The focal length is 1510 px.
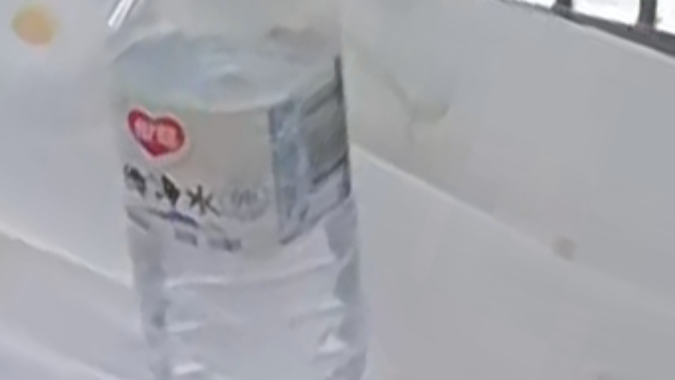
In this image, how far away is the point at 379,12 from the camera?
41.2 cm

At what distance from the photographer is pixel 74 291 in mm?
557

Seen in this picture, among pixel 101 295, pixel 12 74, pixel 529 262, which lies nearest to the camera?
pixel 529 262

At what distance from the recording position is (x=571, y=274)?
39.0cm

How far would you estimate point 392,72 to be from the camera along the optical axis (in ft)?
1.372

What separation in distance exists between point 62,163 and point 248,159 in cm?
12.4

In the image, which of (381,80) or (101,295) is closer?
(381,80)

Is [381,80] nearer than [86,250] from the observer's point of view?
Yes

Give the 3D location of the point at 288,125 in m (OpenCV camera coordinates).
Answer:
(-0.013, -0.017, 0.407)

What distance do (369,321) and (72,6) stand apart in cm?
13.4

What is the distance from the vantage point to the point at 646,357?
390 mm

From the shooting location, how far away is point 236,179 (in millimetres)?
406

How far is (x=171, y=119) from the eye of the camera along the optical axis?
0.403 meters

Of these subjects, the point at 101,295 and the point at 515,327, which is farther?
the point at 101,295

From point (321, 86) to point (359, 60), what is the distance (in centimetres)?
2.3

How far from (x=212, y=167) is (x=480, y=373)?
107 millimetres

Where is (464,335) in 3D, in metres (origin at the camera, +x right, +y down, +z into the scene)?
(0.037, 0.042, 0.445)

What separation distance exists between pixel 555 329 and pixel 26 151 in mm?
198

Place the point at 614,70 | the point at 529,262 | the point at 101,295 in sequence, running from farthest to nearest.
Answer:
the point at 101,295 > the point at 529,262 > the point at 614,70

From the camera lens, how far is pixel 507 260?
0.408 metres

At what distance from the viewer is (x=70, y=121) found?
492 millimetres

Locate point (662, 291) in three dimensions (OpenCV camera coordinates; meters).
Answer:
(0.077, 0.024, 0.367)

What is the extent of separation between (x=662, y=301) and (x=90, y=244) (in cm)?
22.7
